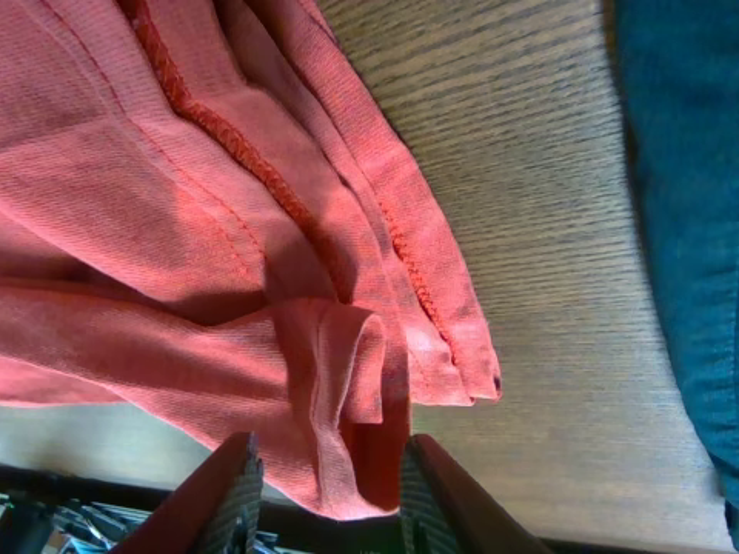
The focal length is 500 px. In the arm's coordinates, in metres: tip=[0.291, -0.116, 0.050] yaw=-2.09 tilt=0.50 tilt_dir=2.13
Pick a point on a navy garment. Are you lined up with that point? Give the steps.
Navy garment: at (721, 56)
Where the gripper would land: (362, 328)
Offset right in the picture ≈ 0.047 m
Offset up in the picture ≈ 0.058 m
Picture right, in the arm's axes = (cos(yaw), sin(yaw)) = (cos(-2.09), sin(-2.09)) = (-0.496, -0.868)
Picture up, in the arm's axes = (-sin(yaw), cos(yaw)) = (0.868, -0.496)
Move = offset right · picture right + offset up · picture up = 0.047 · (-0.496, -0.868) + 0.058 · (0.868, -0.496) = (0.027, -0.070) m
Target = tip + move = (0.291, -0.116) + (0.027, -0.070) = (0.318, -0.186) m
Length of the move = √(0.027² + (-0.070)²) = 0.075 m
Lined up (within 0.02 m)? 0.075 ≥ 0.02, so no
